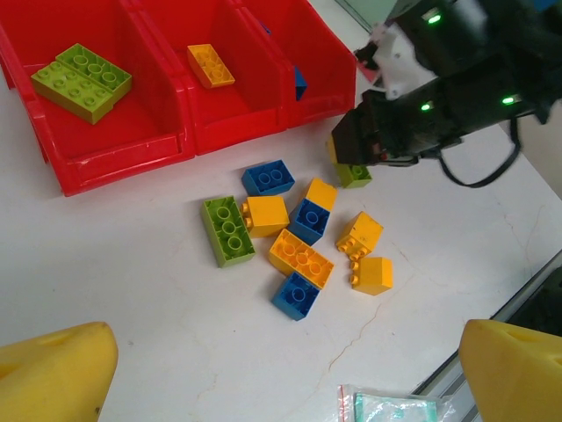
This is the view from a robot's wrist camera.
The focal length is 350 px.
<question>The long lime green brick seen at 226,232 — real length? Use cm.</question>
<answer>6.6 centimetres</answer>
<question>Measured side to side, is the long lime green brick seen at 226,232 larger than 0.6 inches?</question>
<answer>yes</answer>
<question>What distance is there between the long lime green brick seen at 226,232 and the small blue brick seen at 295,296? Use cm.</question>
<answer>8.9 centimetres</answer>
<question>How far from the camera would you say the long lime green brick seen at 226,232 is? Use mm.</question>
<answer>331 millimetres</answer>
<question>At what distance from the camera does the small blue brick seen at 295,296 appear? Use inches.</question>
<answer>12.9 inches</answer>
